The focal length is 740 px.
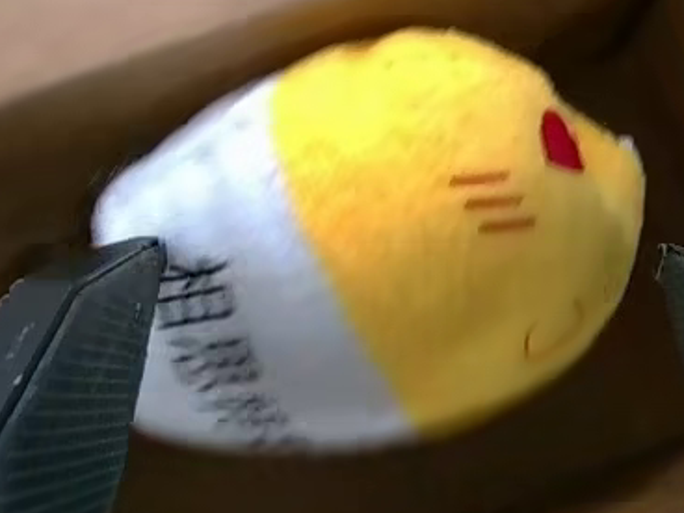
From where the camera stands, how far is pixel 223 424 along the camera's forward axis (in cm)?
11.4

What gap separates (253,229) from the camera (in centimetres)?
10.5

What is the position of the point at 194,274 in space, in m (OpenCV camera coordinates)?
(-0.022, 0.003, 0.113)

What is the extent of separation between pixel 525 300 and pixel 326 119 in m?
0.038

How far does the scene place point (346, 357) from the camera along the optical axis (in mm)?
104

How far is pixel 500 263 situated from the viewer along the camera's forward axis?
0.100 m

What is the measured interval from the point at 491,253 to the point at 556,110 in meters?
0.026

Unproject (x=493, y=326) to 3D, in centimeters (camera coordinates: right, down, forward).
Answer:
(2.1, 1.0, 10.4)

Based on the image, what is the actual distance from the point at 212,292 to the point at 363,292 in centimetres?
2.1

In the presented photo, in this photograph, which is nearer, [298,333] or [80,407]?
[80,407]

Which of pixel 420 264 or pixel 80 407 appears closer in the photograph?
pixel 80 407

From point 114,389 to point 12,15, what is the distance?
0.067 metres

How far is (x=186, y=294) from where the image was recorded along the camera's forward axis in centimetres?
11.2

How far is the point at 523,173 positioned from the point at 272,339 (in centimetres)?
4.2

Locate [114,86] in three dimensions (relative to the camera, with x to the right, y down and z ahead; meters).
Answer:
(-0.035, -0.026, 0.112)

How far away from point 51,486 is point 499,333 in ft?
0.203

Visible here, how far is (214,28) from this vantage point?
110mm

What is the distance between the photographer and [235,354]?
0.351 feet

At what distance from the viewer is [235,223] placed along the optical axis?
4.15 inches

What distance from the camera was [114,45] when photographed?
0.362 feet

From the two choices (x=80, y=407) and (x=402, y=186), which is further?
(x=402, y=186)
